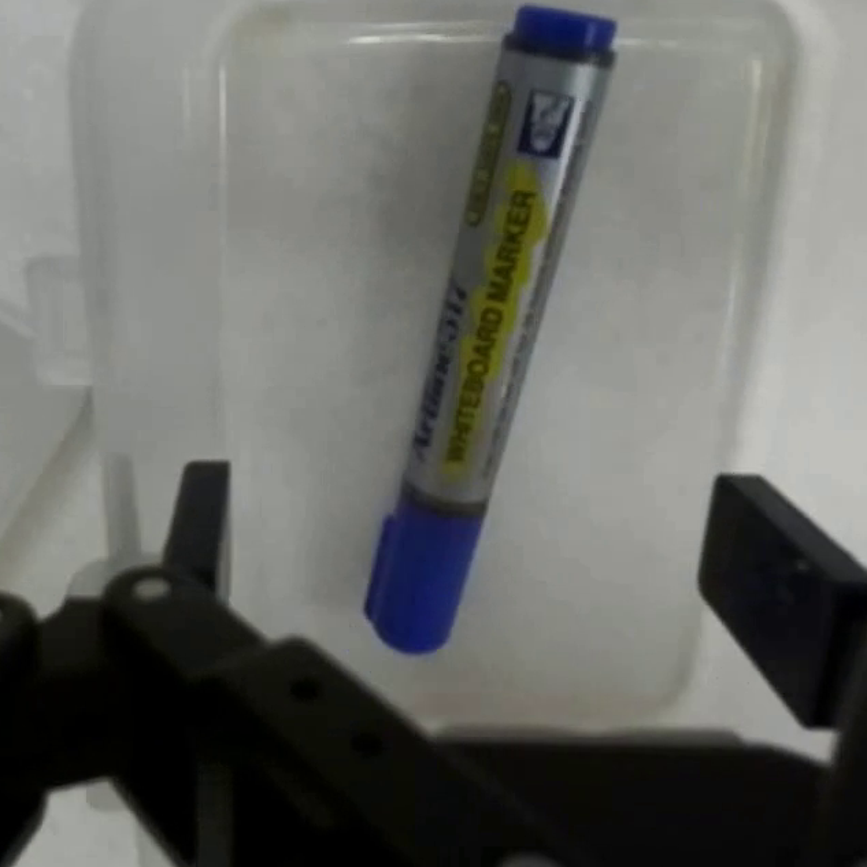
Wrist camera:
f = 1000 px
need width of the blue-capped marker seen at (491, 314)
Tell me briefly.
Looks like 18 millimetres.
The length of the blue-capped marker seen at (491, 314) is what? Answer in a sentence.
I make the blue-capped marker seen at (491, 314) about 127 millimetres.
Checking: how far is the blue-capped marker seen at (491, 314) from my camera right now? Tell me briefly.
Around 180 millimetres.
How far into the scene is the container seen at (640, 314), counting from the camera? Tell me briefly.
Maybe 200 millimetres.
